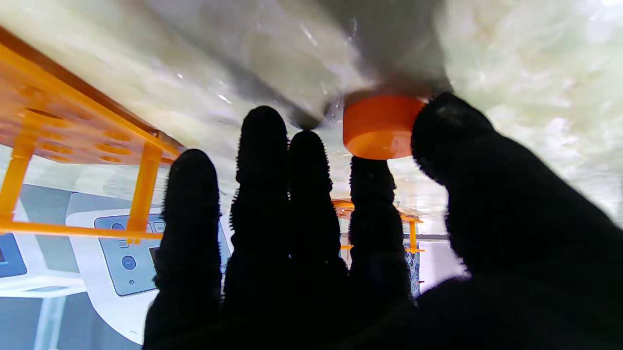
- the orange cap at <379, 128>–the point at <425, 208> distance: 29 cm
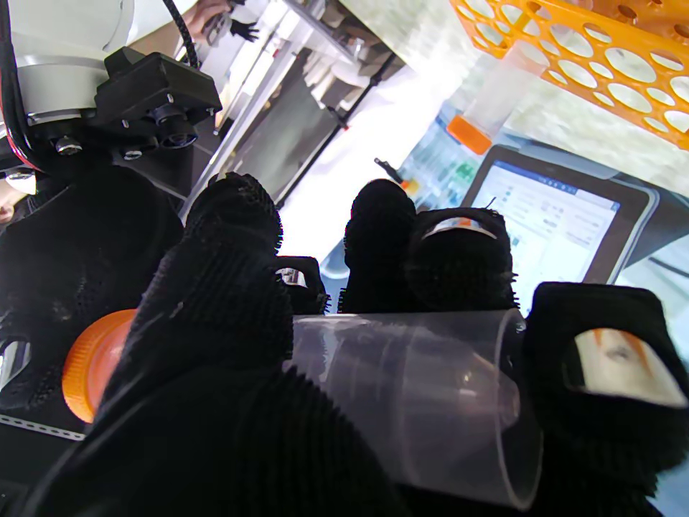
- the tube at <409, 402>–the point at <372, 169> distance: 113 cm
